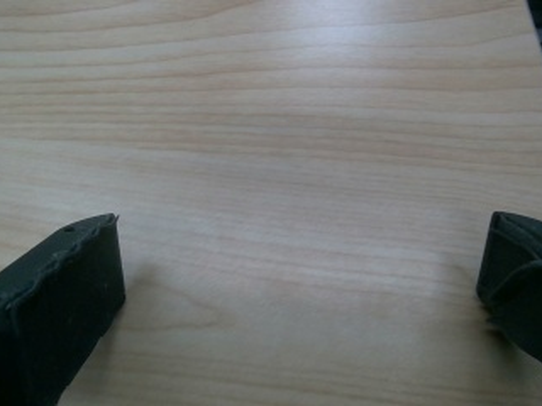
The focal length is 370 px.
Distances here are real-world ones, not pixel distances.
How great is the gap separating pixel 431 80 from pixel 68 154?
0.411 ft

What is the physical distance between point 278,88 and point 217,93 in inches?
0.84

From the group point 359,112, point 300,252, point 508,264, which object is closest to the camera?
point 508,264

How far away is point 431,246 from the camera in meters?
0.10

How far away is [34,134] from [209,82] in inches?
2.39

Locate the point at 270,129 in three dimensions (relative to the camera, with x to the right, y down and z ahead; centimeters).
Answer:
(0.0, -2.4, 12.1)

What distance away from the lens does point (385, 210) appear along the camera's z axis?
107mm

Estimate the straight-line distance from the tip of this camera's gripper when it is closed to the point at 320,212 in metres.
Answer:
0.009

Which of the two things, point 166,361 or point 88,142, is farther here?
point 88,142

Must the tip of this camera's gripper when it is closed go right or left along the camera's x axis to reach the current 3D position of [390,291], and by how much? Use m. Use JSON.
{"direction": "right", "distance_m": 0.023}

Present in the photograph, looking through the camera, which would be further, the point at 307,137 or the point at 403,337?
the point at 307,137

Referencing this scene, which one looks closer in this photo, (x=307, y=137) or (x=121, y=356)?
(x=121, y=356)

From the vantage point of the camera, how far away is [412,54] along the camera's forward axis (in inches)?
5.34

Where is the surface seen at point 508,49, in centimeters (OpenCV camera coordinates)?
(8.8, -5.7, 13.6)

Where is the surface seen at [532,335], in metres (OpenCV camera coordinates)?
(0.050, 0.025, 0.070)

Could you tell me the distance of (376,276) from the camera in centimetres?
9.8

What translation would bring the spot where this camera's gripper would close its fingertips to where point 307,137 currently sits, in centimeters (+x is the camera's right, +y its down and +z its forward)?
(0.4, -2.7, 0.7)

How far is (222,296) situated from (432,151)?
0.08 meters

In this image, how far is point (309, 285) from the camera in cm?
9.7

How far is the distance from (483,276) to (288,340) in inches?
1.98

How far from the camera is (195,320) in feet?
0.31

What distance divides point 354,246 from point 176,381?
0.06m

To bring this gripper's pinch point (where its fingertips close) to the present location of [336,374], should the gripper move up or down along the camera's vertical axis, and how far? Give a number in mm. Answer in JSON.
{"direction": "down", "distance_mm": 35}

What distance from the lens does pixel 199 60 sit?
13.5cm

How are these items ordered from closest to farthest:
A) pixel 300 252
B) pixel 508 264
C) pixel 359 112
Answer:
1. pixel 508 264
2. pixel 300 252
3. pixel 359 112

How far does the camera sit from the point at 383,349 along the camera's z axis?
9.0cm

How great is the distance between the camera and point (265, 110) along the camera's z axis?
0.408 feet
